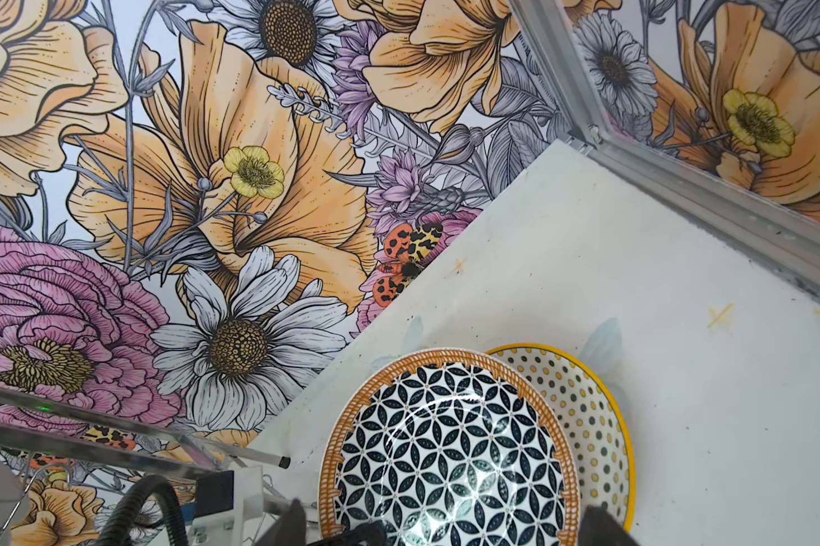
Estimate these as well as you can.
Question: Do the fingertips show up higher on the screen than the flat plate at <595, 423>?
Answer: No.

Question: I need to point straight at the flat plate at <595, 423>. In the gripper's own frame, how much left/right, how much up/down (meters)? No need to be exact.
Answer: The alignment correction needed for the flat plate at <595, 423> in the gripper frame is 0.12 meters to the right and 0.12 meters down.

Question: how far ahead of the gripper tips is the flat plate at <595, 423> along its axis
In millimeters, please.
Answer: Estimated 167 millimeters.

